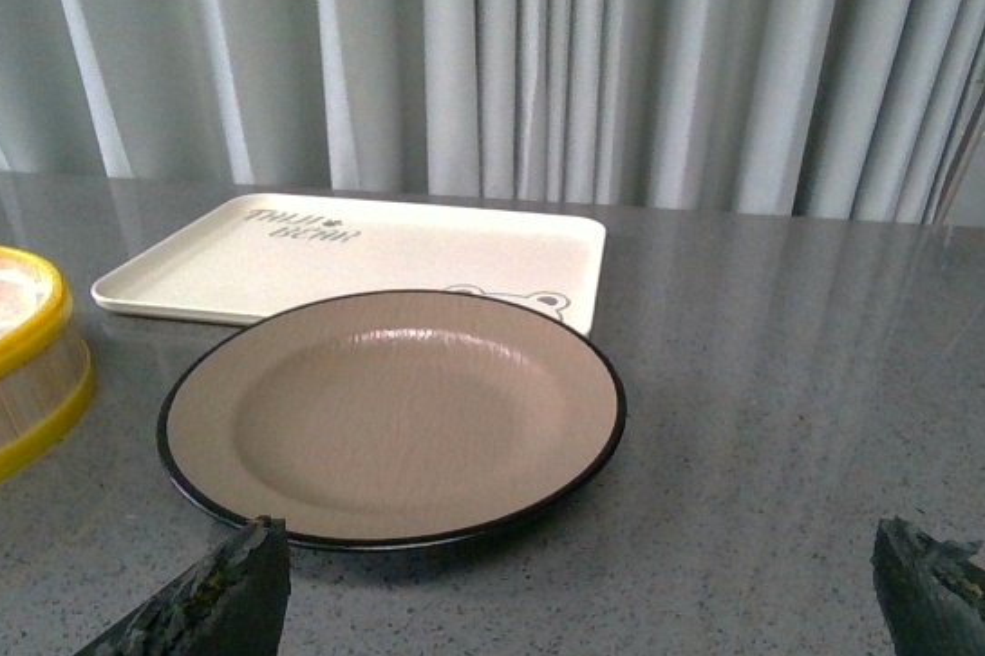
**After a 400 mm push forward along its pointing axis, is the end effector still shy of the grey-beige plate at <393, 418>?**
no

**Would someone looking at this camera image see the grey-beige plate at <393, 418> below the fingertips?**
no

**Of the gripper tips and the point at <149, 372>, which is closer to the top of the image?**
the point at <149, 372>

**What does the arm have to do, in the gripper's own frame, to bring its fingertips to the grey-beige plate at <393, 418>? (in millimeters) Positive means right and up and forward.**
(-70, -139, 242)

